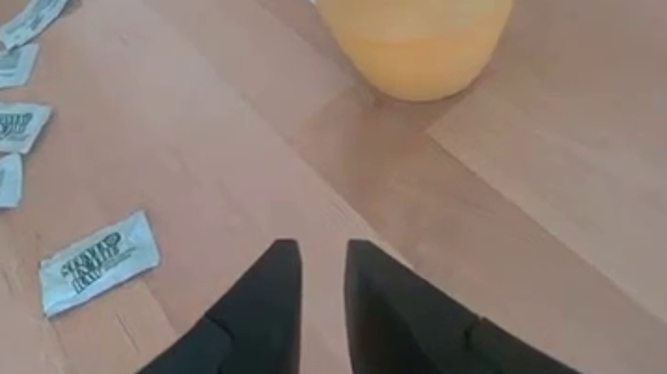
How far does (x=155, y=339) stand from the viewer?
0.25m

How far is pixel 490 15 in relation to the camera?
0.795 feet

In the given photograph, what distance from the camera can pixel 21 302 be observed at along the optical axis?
0.28 metres

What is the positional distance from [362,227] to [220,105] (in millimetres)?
108

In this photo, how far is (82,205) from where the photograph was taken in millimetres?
301

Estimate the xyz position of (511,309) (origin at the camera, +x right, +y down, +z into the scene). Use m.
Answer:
(0.064, 0.045, 0.231)

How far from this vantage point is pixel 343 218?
10.45 inches

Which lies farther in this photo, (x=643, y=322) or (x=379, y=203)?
(x=379, y=203)

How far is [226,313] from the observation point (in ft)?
0.25

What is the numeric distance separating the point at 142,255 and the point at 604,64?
0.22 metres

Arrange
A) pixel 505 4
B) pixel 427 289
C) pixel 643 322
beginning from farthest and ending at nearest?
1. pixel 505 4
2. pixel 643 322
3. pixel 427 289

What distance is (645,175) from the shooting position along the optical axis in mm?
248

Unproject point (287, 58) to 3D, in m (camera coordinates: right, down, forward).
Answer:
(-0.025, -0.068, 0.323)

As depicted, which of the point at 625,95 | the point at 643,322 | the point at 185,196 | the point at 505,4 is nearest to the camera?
the point at 643,322

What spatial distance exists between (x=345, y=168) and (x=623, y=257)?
0.12 metres

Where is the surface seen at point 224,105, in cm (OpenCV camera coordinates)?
(-5.8, -4.3, 31.5)

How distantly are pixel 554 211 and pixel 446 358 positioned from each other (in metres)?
0.20

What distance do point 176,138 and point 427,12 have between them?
14.9 centimetres

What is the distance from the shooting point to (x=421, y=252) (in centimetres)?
25.0

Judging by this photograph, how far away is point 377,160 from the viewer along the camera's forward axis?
0.911 ft

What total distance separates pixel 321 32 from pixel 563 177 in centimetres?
14.6

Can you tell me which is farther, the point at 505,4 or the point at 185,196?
the point at 185,196

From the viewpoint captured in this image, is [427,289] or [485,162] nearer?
[427,289]
